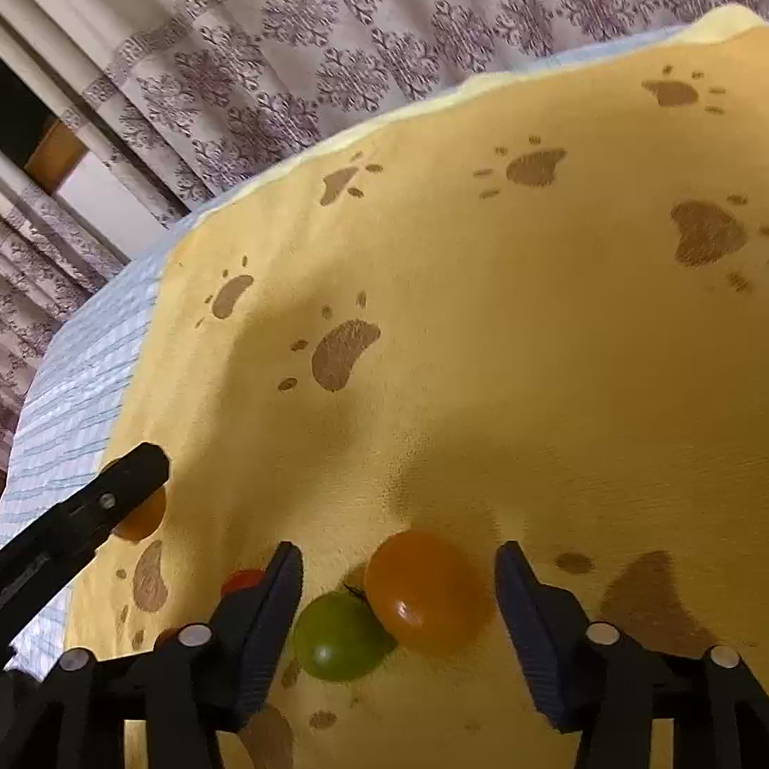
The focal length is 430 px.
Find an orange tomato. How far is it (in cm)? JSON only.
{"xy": [428, 596], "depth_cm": 12.0}
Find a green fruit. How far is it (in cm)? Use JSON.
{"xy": [343, 640], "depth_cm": 13.0}
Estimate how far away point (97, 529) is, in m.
0.12
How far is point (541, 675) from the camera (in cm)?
7.5
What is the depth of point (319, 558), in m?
0.17
